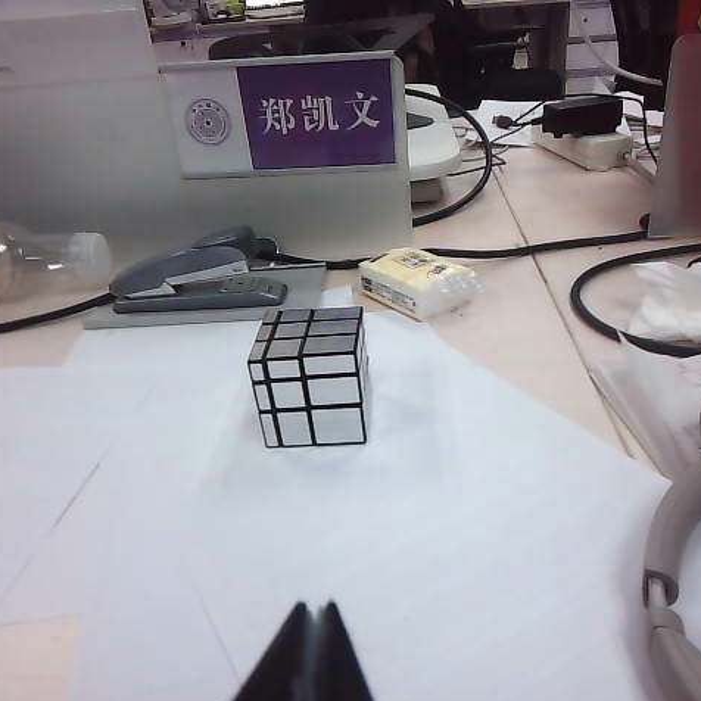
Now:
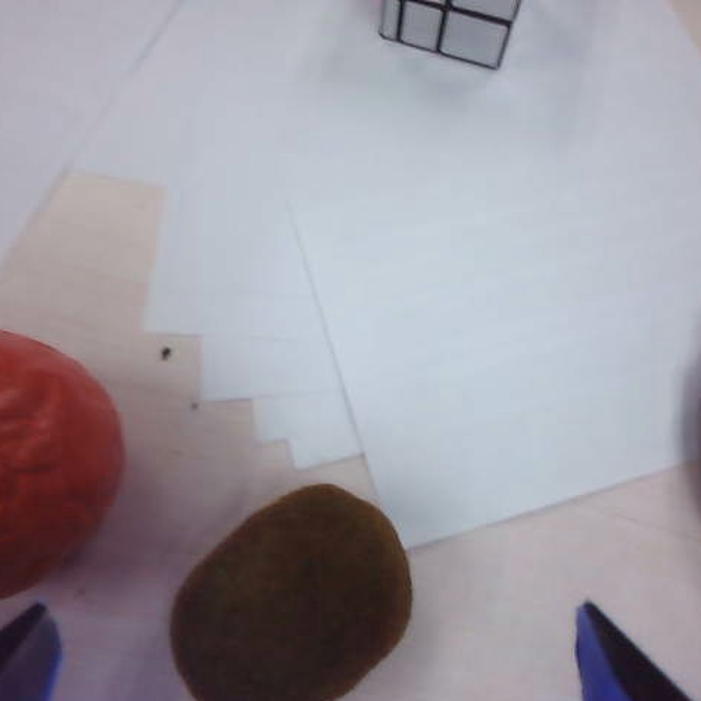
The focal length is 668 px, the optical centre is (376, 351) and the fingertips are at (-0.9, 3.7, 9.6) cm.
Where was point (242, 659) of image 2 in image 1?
out of view
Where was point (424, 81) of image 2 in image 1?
[307, 469]
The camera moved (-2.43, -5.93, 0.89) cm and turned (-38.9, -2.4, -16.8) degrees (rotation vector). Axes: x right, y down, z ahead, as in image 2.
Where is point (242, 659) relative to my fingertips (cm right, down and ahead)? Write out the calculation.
Same point in image 1: out of view, so can't triangulate
Depth by eye: about 17.3 cm
Right of the camera = (x - centre x) * depth / focal length = (242 - 376) * 17.3 / 668 = -3.5 cm
Down from the camera = (y - centre y) * depth / focal length = (659 - 351) * 17.3 / 668 = 8.0 cm
Offset = (right, down, depth) - fingertips = (-3.5, 8.0, 17.3) - (-0.9, 3.7, 9.6) = (-2.6, 4.3, 7.7) cm
Between the fingers? no
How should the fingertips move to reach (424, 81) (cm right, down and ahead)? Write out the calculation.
Same point in image 1: (307, 469)
Lens distortion: small
With the camera's turn undone = (307, 469) rotated by (38.9, 2.4, 16.8) degrees = (368, -35)
Shift in y = -35 - 81 = -116 px
Pixels from centre = -35 - 351 = -386 px
Depth = (focal length * move down - pixels from centre * move ahead) / shift = (668 * (-5.93) - (-386) * 0.89) / (-116) = (-3961.24 - (-343.54)) / (-116) = -3617.7 / (-116) = 31.2 cm
Right of the camera = (x - centre x) * depth / focal length = (424 - 376) * 31.2 / 668 = 2.2 cm
Down from the camera = (y - centre y) * depth / focal length = (81 - 351) * 31.2 / 668 = -12.6 cm
Offset = (right, down, depth) - fingertips = (2.2, -12.6, 31.2) - (-0.9, 3.7, 9.6) = (3.1, -16.3, 21.6) cm
Between the fingers? no
